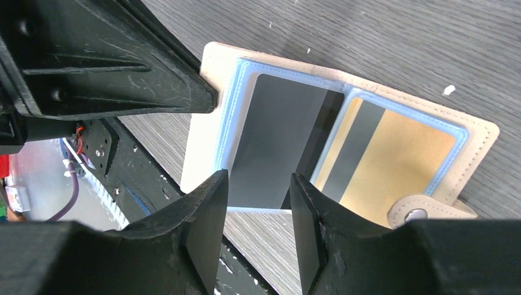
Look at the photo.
(1) To find the grey card @ <276, 136> in the image after spotting the gold credit card @ <399, 157>, should I look left or right?
Options: right | left
Solution: left
(2) From the camera's view, can you rule out the gold credit card @ <399, 157> being to the right of the grey card @ <276, 136>?
Options: yes | no
Solution: no
